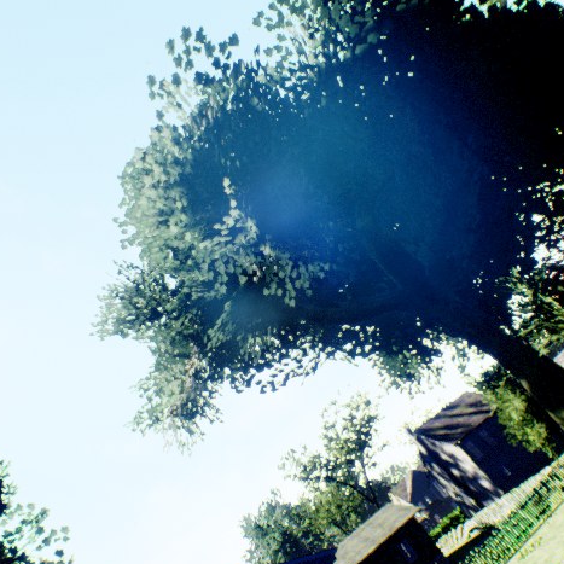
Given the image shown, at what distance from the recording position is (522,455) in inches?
1858

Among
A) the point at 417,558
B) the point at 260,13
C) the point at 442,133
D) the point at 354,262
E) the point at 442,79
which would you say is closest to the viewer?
the point at 260,13

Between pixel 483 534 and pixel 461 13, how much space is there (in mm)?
40884

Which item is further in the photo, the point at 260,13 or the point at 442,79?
the point at 442,79

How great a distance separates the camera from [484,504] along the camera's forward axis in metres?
47.8

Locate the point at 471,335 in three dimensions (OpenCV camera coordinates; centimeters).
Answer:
(1151, 317, 2448)

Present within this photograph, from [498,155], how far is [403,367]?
54.7ft

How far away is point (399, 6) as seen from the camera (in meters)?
14.0

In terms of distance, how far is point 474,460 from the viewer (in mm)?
46521

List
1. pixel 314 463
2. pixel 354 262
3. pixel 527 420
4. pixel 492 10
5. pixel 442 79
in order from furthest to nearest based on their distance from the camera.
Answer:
1. pixel 314 463
2. pixel 354 262
3. pixel 527 420
4. pixel 442 79
5. pixel 492 10

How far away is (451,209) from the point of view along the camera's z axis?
1914 centimetres

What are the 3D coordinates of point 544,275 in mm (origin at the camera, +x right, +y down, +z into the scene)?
(8341, -233, 12892)

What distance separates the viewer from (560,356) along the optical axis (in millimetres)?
66984

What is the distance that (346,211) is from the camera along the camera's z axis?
2358 cm

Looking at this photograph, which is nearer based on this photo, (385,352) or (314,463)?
(385,352)

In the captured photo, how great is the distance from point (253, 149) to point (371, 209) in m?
7.59

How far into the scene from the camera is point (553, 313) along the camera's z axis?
1379 centimetres

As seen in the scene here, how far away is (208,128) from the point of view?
2335 cm

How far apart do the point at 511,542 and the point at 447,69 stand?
2631 centimetres

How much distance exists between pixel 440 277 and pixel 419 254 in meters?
5.01

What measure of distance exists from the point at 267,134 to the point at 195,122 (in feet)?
14.4

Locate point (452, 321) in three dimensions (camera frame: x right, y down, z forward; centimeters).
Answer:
(1060, 243, 2502)

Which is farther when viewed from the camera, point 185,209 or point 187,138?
point 187,138
